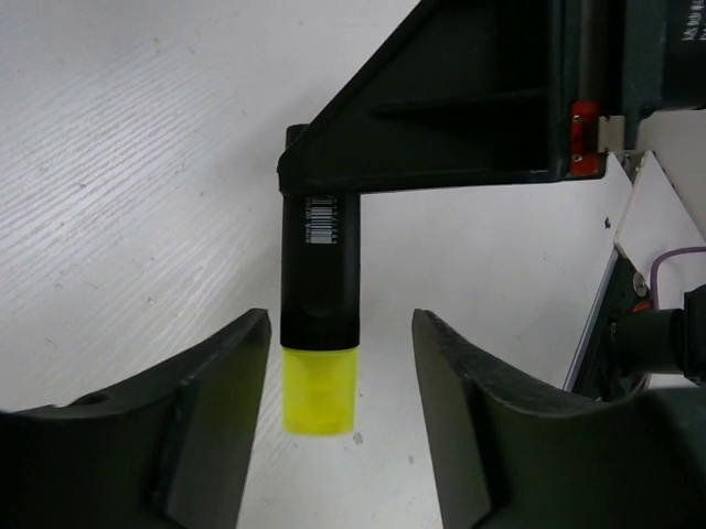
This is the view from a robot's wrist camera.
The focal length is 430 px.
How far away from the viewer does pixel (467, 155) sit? ~0.126 metres.
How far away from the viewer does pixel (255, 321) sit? ~0.131 metres.
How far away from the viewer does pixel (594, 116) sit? ~0.114 metres.
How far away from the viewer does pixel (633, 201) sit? ~0.531 metres.
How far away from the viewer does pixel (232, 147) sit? ~0.253 metres.
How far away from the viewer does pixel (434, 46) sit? ~0.123 metres.
